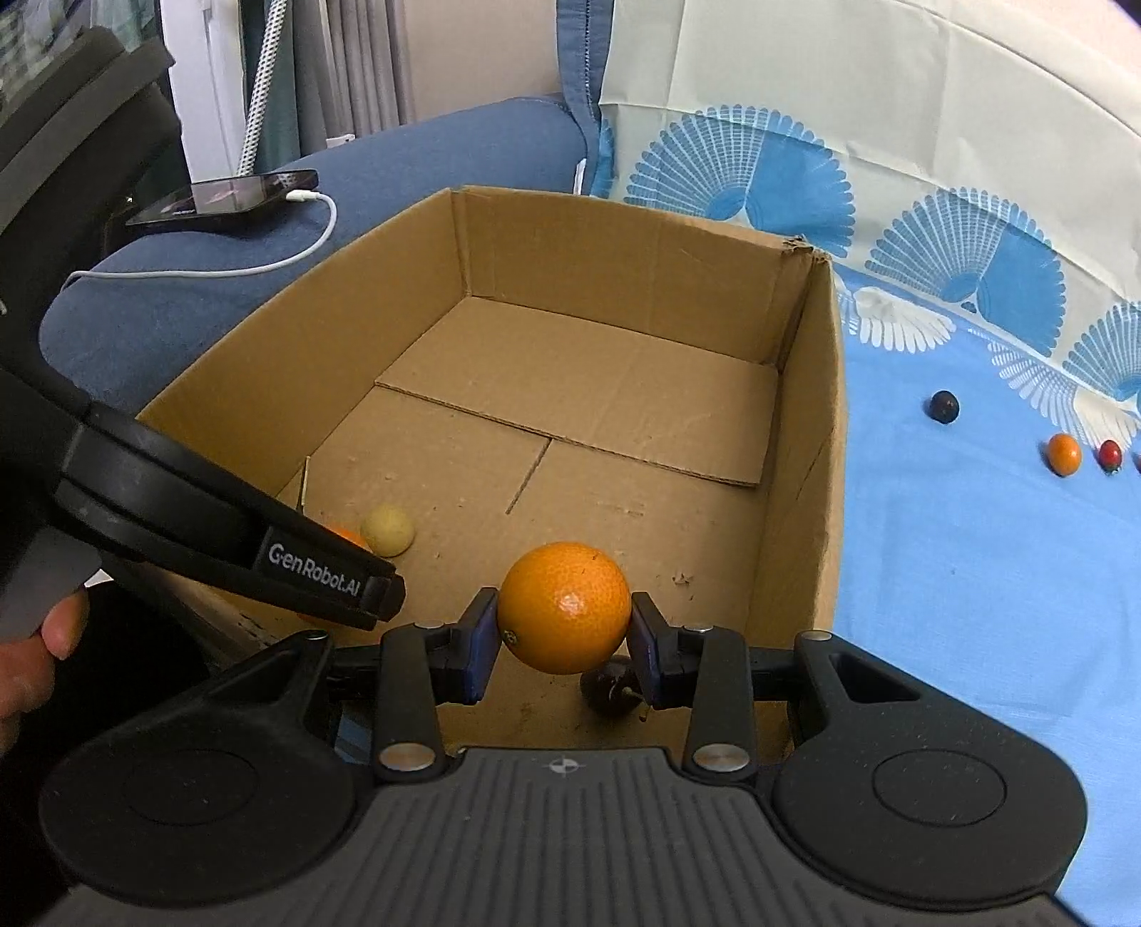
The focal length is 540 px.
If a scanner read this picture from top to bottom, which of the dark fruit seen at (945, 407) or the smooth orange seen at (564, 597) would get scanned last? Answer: the smooth orange
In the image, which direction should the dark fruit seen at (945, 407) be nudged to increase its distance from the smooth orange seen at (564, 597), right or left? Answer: right
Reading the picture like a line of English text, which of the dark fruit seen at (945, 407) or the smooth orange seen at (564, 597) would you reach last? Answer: the dark fruit
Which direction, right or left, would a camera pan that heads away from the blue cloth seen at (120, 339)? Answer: right
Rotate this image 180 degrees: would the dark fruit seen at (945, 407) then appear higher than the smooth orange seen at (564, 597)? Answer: no
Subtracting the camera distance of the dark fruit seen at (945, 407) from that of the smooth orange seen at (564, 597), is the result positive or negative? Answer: negative
